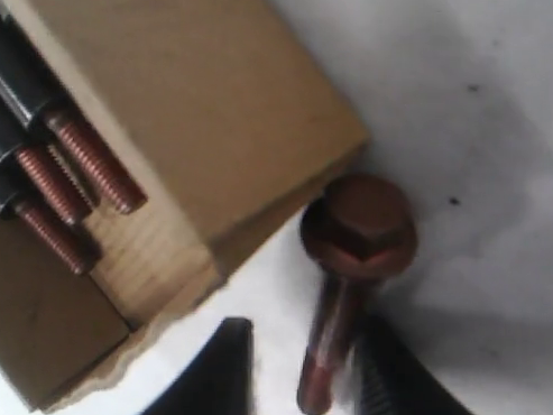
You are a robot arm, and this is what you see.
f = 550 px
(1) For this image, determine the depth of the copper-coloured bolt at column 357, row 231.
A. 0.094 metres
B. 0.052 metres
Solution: A
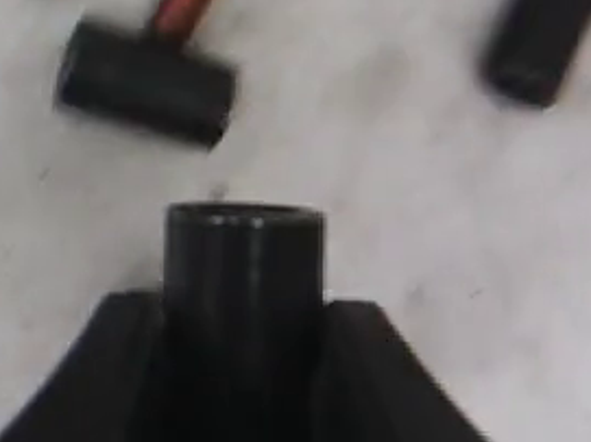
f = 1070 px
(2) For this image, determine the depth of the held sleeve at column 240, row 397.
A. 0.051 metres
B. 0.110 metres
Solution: B
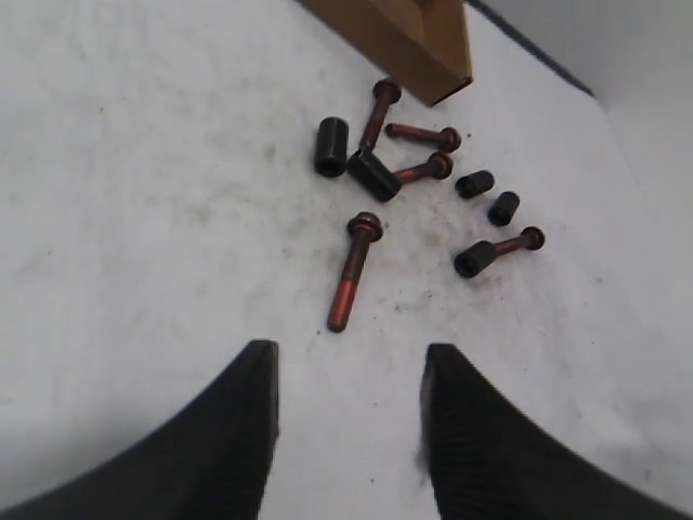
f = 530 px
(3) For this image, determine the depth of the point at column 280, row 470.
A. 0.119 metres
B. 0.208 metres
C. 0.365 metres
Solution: B
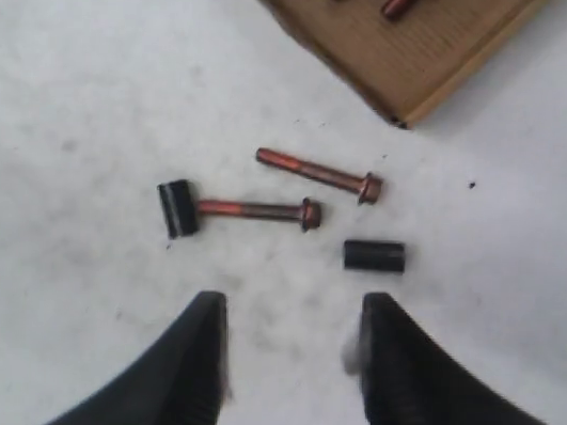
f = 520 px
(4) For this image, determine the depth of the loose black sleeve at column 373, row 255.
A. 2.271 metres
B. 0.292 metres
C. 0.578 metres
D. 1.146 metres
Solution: B
